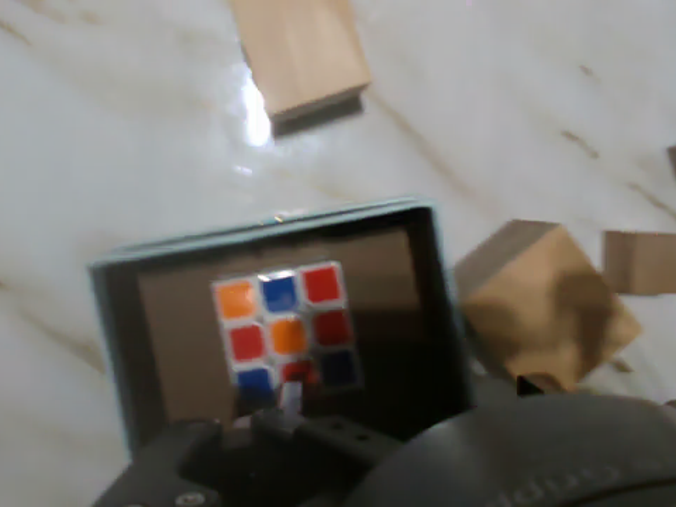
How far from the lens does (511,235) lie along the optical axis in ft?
1.03

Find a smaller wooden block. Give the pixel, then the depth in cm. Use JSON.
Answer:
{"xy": [647, 261], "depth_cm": 32.1}

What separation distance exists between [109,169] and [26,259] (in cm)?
6.3

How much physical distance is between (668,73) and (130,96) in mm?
276

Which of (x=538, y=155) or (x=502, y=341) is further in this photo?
(x=538, y=155)

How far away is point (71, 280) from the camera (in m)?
0.32

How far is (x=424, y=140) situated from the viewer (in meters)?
0.33

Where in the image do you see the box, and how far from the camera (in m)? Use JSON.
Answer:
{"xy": [547, 304], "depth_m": 0.283}

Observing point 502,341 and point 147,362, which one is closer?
point 502,341

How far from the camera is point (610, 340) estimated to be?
28.6 cm

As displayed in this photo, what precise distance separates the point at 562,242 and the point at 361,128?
11.4 centimetres

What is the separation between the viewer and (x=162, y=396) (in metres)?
0.33

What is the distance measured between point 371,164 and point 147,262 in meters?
0.13

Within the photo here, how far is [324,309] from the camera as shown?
27.3 centimetres

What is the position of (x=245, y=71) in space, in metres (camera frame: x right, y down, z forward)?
(-0.047, -0.092, 0.321)

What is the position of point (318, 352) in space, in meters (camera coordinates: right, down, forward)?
(-0.008, 0.043, 0.274)

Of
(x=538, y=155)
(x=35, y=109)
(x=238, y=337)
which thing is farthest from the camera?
(x=538, y=155)

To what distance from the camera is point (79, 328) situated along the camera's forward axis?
32.4 cm

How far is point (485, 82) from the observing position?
0.33 metres
